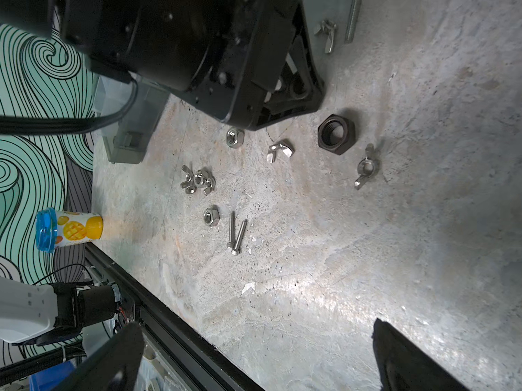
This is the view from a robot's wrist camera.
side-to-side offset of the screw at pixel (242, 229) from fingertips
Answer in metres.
0.010m to the left.
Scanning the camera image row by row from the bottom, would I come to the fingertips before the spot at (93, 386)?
No.
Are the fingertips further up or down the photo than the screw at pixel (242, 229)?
Down.
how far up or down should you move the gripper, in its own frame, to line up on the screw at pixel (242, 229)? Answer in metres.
0.041m down.
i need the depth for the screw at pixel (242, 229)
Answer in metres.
About 0.239m.
